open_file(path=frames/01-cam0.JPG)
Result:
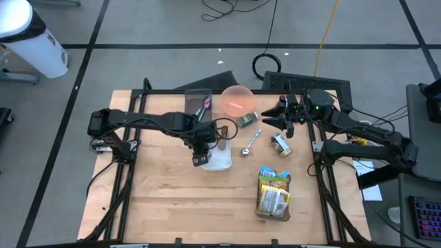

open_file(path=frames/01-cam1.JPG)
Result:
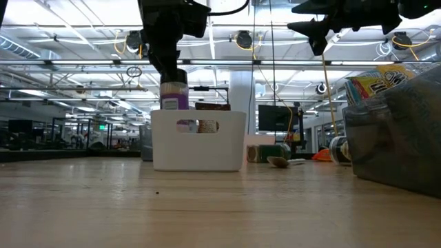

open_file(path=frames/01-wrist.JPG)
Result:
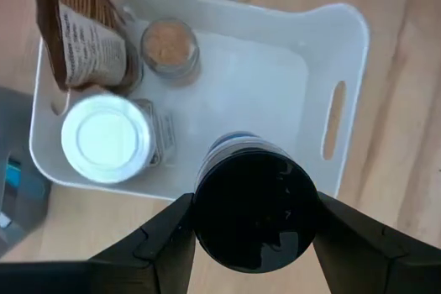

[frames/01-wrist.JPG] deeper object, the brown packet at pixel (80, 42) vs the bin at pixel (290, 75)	The bin.
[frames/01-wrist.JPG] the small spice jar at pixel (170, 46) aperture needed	3.7 cm.
